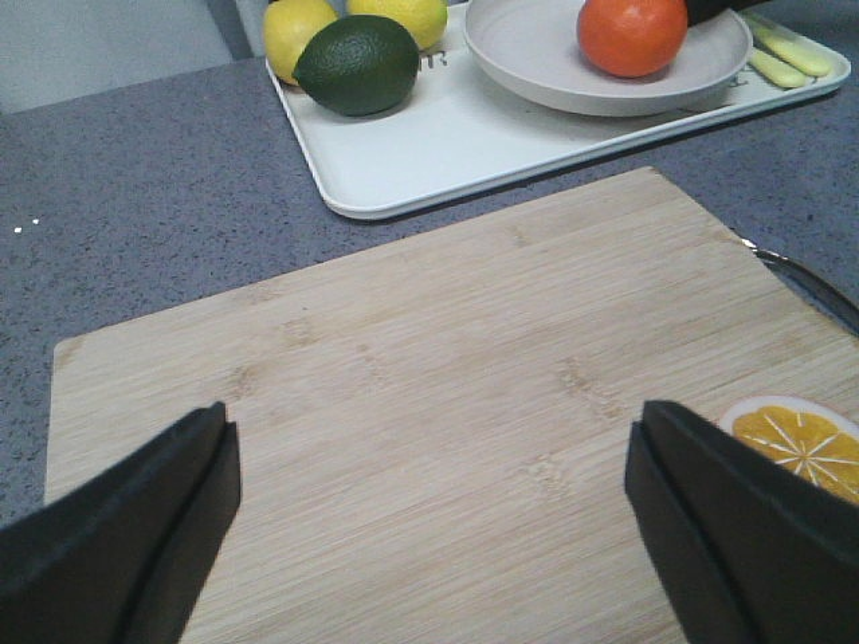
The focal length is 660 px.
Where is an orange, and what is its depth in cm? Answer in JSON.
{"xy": [631, 39], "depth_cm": 43.1}
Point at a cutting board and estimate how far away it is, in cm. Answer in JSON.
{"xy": [434, 392], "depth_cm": 27.9}
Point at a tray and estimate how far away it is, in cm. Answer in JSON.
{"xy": [463, 137], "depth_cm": 45.0}
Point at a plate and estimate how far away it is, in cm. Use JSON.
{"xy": [520, 40], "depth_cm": 52.2}
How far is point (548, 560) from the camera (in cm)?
22.4
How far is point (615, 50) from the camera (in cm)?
43.7
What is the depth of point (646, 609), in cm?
21.0
